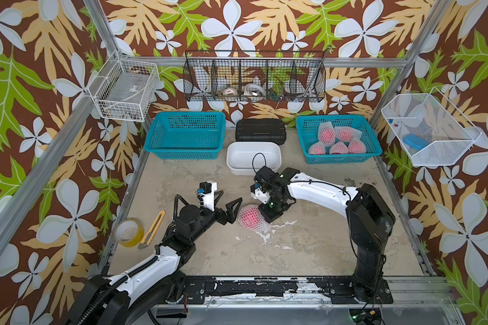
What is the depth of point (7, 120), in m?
0.516
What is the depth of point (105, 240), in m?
0.898
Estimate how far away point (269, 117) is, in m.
1.217
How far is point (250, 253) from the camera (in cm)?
83.7
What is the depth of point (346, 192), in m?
0.531
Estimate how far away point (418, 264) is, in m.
0.821
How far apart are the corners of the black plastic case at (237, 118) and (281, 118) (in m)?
0.233
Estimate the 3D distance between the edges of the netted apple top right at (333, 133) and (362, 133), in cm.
13.7
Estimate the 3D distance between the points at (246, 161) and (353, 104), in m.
0.621
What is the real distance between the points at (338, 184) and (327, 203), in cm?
51.2
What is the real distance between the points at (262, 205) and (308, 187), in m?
0.244
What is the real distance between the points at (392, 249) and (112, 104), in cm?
112.6
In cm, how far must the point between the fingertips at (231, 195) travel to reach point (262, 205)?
11.4
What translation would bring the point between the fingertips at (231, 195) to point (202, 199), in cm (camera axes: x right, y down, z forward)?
-8.4, -0.7, -10.6
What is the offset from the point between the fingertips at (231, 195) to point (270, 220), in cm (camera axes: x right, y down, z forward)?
13.3, 7.3, -4.8
